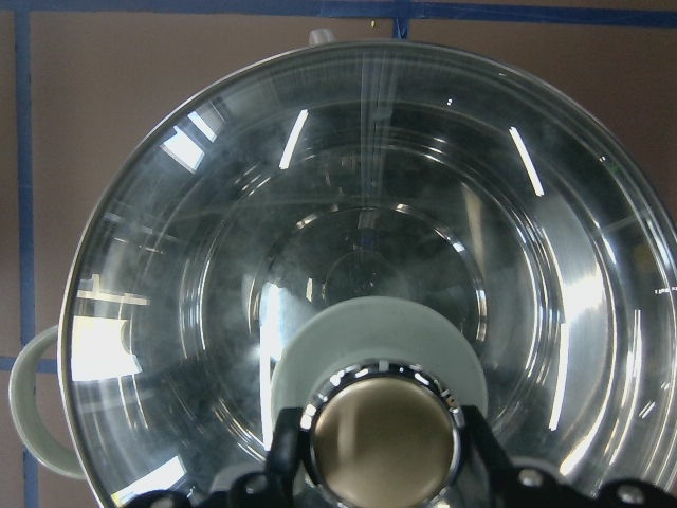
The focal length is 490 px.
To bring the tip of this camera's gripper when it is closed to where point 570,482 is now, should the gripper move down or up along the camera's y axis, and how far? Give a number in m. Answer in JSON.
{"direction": "down", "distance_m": 0.039}

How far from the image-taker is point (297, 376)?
0.153 m

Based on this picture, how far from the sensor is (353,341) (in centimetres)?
15.2

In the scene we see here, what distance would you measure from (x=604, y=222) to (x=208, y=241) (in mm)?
172

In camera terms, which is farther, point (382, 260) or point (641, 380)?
point (382, 260)

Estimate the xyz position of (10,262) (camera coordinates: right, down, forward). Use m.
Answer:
(-0.224, 0.008, 0.325)

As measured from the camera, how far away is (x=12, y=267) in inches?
12.82

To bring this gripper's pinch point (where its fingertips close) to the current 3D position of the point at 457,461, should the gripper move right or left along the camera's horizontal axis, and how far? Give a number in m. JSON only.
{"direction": "right", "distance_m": 0.019}

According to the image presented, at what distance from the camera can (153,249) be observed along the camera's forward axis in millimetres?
208

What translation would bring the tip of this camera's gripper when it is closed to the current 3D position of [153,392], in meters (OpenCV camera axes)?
(-0.095, 0.003, 0.057)

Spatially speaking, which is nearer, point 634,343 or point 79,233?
point 634,343

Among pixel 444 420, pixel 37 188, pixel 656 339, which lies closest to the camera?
pixel 444 420

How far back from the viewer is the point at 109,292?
0.195 metres

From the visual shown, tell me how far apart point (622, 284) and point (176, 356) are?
0.196 m

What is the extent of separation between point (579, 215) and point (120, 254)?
0.614 ft

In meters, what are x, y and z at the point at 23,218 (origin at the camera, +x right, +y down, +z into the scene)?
(-0.213, -0.021, 0.323)

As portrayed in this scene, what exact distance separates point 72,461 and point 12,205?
0.194 m

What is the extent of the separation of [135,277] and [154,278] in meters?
0.010

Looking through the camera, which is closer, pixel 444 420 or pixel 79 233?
pixel 444 420

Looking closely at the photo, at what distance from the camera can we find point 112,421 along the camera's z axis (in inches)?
7.77

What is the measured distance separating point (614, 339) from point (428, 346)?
0.096 m

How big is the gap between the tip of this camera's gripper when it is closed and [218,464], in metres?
0.109

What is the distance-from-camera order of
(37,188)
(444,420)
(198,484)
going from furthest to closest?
1. (37,188)
2. (198,484)
3. (444,420)

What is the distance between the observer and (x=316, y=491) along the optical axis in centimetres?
14.0

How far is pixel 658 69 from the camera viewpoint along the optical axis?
0.302 m

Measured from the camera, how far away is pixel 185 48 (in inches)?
12.20

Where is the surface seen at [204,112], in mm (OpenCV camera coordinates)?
(-53, -52, 185)
